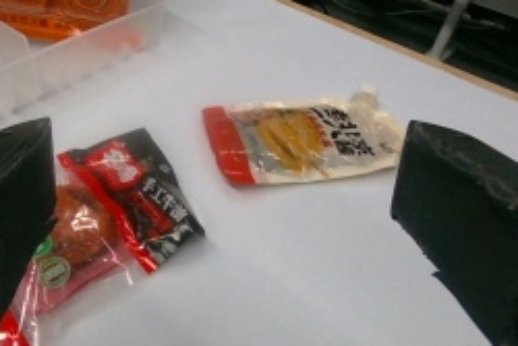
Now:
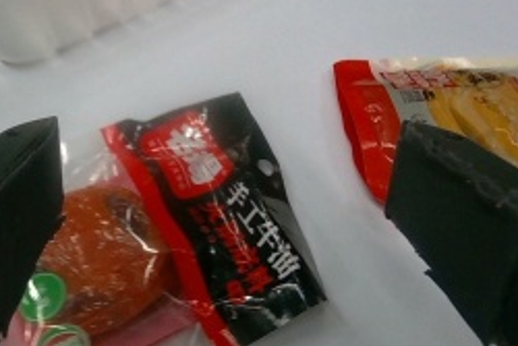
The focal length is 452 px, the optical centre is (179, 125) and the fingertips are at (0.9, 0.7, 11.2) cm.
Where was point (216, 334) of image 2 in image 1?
[143, 258]
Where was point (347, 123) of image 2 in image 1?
[211, 141]
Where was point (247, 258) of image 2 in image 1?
[158, 216]
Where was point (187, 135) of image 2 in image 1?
[114, 155]
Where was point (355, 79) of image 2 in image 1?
[215, 117]
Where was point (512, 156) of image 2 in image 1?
[300, 151]
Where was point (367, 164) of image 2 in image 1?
[223, 162]
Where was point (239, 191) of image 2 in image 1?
[149, 182]
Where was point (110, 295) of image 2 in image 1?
[78, 241]
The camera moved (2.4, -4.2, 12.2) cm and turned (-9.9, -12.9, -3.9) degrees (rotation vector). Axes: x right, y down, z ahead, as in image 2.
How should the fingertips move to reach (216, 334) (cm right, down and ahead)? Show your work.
In image 1: (143, 258)
Lens distortion: small
With the camera's turn undone = (143, 258) rotated by (9.9, 12.9, 3.9) degrees = (239, 178)
Shift in y = 178 − 334 = -156 px
Pixels from centre = 178 − 125 = 53 px
Depth = (focal length × move down − pixels from centre × move ahead) / shift = (452 × (-4.2) − 53 × 12.2) / (-156) = (-1898.4 − 646.6) / (-156) = -2545 / (-156) = 16.3 cm
Right of the camera = (x − centre x) × depth / focal length = (216 − 179) × 16.3 / 452 = 1.3 cm
Down from the camera = (y − centre y) × depth / focal length = (334 − 125) × 16.3 / 452 = 7.5 cm
Offset = (right, down, depth) − fingertips = (1.3, 7.5, 16.3) − (0.9, 0.7, 11.2) = (0.4, 6.8, 5.1) cm
Between the fingers? no
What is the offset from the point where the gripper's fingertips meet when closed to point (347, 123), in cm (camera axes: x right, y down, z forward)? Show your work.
In image 1: (211, 141)
Lens distortion: small
With the camera's turn undone = (211, 141) rotated by (9.9, 12.9, 3.9) degrees = (319, 67)
Shift in y = 67 − 123 = -56 px
Pixels from centre = 67 − 125 = -58 px
Depth = (focal length × move down − pixels from centre × move ahead) / shift = (452 × (-4.2) − (-58) × 12.2) / (-56) = (-1898.4 − (-707.6)) / (-56) = -1190.8 / (-56) = 21.3 cm
Right of the camera = (x − centre x) × depth / focal length = (347 − 179) × 21.3 / 452 = 7.9 cm
Down from the camera = (y − centre y) × depth / focal length = (123 − 125) × 21.3 / 452 = -0.1 cm
Offset = (right, down, depth) − fingertips = (7.9, -0.1, 21.3) − (0.9, 0.7, 11.2) = (7.0, -0.8, 10.1) cm
Between the fingers? no
